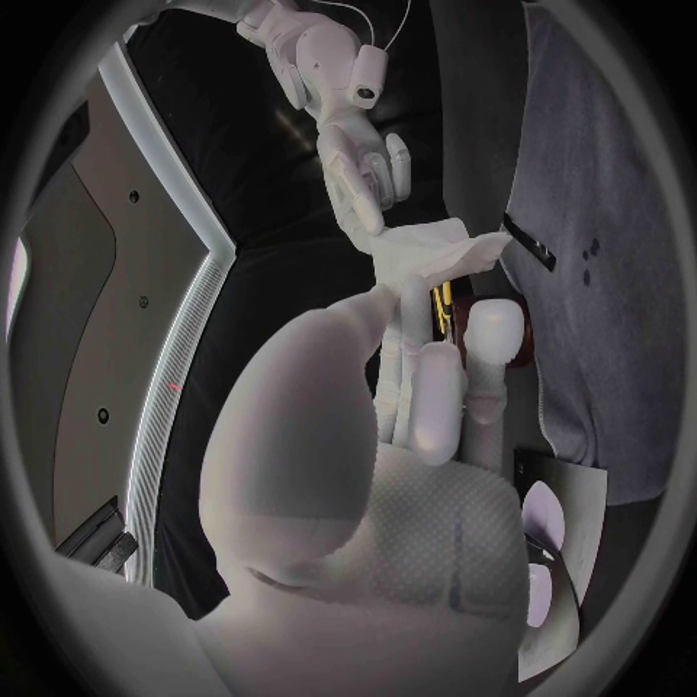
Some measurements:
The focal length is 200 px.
Between the point at (522, 424) and the point at (193, 289), how much farther out is the latter, in centimetres? Tell me briefly. Around 78.9 cm, I think.
Depth reading at the point at (475, 185), in centimetres? Tell me briefly. 29.3 cm.
camera to the point at (346, 270) distance pls
Measure in centimetres. Answer in a sentence. It's about 89.8 cm away.
Give me the depth of the point at (517, 279). Measure in centimetres. Tell me briefly. Roughly 20.0 cm from the viewpoint.
So how far is the point at (269, 240) from the point at (193, 289), in centimetres? Tell me briefly. Estimated: 55.2 cm.
Tell me the distance from the camera to the point at (219, 291). Measure in centimetres. Answer in a sentence. It's roughly 114.2 cm from the lens.
